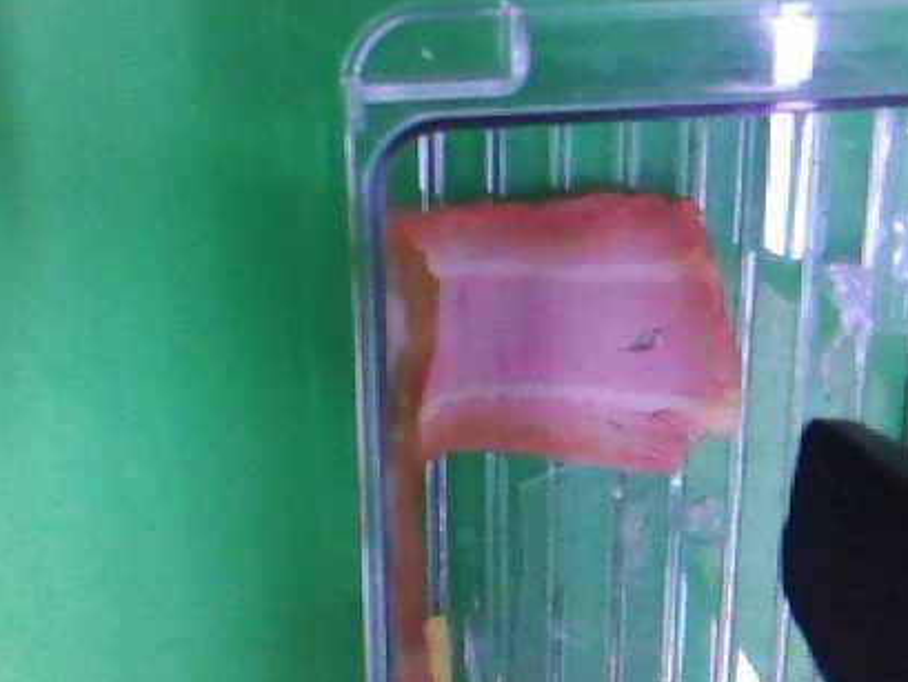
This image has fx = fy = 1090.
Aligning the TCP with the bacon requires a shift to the right.
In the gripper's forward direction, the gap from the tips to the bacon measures 66 mm.
